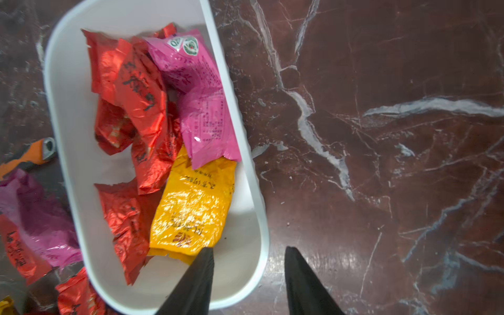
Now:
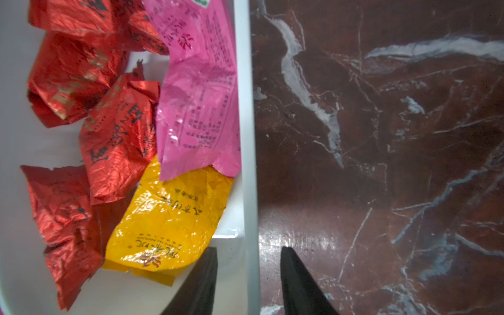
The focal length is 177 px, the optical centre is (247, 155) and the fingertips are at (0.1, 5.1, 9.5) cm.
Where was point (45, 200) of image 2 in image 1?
[110, 203]
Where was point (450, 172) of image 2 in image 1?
[443, 201]
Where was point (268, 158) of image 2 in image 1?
[292, 195]
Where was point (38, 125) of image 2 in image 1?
[102, 156]
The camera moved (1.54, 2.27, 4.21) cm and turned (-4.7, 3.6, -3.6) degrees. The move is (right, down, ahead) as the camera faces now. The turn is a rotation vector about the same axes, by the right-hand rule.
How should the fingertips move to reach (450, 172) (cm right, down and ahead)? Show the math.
In image 1: (443, 201)
Lens distortion: small
With the camera's turn undone = (443, 201) rotated by (4.7, -3.6, 3.6) degrees = (414, 194)
Parallax in x = 414 - 450 = -36 px
Pixels from centre = 414 - 247 = 167 px
Depth = (focal length × move right - pixels from centre × move ahead) / parallax = (177 × 1.54 - 167 × 4.21) / (-36) = (272.58 - 703.07) / (-36) = -430.49 / (-36) = 12.0 cm
Right of the camera = (x - centre x) × depth / focal length = (450 - 247) × 12.0 / 177 = 13.8 cm
Down from the camera = (y - centre y) × depth / focal length = (172 - 155) × 12.0 / 177 = 1.2 cm
Offset = (right, down, depth) - fingertips = (13.8, 1.2, 12.0) - (0.1, 5.1, 9.5) = (13.7, -3.9, 2.5) cm
Between the fingers? no
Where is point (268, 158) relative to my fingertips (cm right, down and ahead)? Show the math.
In image 1: (292, 195)
Lens distortion: small, but non-square pixels can throw off triangulation
Estimated depth ≈ 14.0 cm
Right of the camera = (x - centre x) × depth / focal length = (268 - 247) × 14.0 / 177 = 1.7 cm
Down from the camera = (y - centre y) × depth / focal length = (158 - 155) × 14.0 / 177 = 0.2 cm
Offset = (right, down, depth) - fingertips = (1.7, 0.2, 14.0) - (0.1, 5.1, 9.5) = (1.6, -4.9, 4.5) cm
Between the fingers? no
